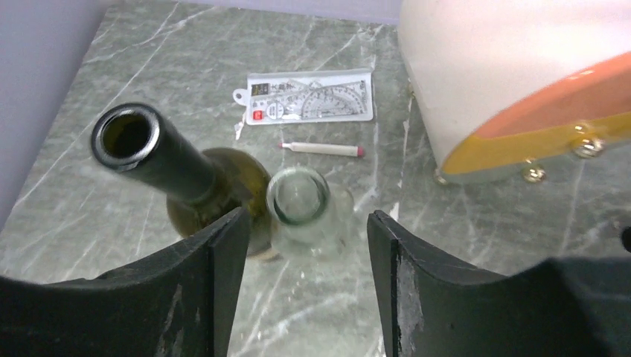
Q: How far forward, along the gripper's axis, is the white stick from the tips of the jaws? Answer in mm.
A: 221 mm.
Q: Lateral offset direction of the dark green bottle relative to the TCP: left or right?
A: Left.
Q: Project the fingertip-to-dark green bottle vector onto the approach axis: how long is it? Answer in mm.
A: 20 mm.
